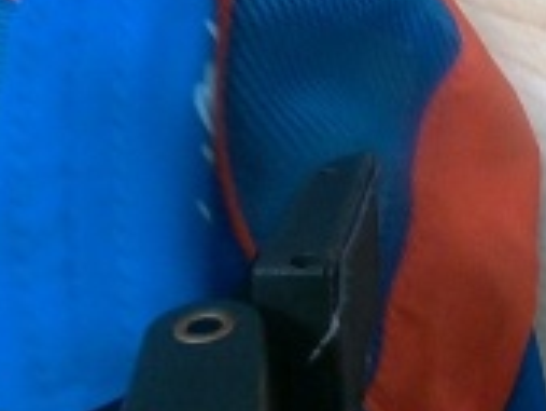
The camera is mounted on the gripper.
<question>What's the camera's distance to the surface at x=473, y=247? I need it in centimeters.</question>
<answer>The depth is 12.7 centimeters.</answer>
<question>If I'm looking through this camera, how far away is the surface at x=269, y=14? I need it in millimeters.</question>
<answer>111 millimeters or so.</answer>
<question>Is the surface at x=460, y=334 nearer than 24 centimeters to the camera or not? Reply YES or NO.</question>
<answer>YES</answer>
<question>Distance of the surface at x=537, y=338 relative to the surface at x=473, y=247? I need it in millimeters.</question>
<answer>roughly 37 millimeters</answer>
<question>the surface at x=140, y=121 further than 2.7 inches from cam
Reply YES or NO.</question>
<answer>YES</answer>
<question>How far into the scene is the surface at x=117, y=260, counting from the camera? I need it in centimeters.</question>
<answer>Looks like 8.8 centimeters.</answer>
